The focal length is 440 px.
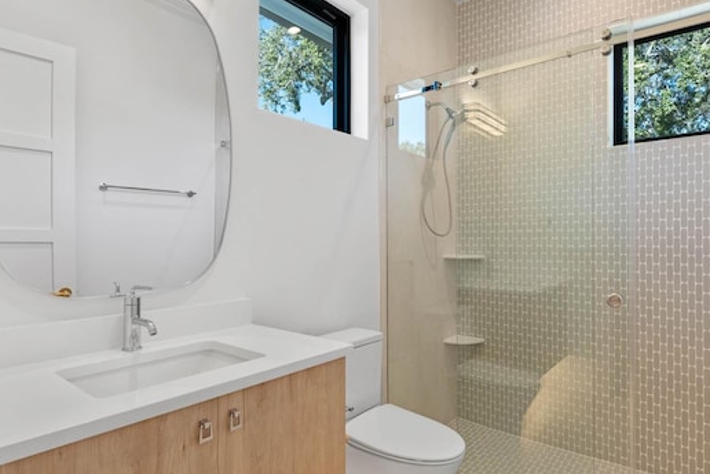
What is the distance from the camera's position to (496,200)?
213 centimetres

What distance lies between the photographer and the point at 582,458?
6.12ft

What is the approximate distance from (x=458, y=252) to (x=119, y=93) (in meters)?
1.63

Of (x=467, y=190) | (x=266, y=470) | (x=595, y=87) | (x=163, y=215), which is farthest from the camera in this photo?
(x=467, y=190)

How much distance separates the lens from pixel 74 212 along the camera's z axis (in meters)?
1.22

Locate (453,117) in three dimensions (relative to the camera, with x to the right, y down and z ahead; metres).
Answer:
(0.51, -0.61, 2.22)

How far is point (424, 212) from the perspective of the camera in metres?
2.29

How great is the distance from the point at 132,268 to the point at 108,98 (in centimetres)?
49

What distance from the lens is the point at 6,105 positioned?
3.65 ft

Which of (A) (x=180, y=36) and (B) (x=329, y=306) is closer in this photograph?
(A) (x=180, y=36)

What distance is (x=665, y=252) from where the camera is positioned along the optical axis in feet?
6.91

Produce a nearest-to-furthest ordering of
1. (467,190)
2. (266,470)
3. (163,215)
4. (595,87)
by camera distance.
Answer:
(266,470) < (163,215) < (595,87) < (467,190)

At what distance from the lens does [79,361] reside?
1.14 m

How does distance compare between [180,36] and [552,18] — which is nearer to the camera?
[180,36]

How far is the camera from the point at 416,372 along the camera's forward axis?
2.31 metres

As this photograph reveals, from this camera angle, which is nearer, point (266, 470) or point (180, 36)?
point (266, 470)

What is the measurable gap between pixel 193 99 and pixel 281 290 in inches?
29.8

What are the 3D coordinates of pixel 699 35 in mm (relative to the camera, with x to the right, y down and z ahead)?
(1725, -1006, 2123)

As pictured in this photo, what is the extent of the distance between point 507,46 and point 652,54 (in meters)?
0.78

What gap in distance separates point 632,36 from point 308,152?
1.36 metres

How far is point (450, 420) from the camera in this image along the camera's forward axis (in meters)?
2.27

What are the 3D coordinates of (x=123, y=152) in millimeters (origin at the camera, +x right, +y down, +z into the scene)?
(-680, -248, 1320)

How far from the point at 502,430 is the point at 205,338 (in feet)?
5.02
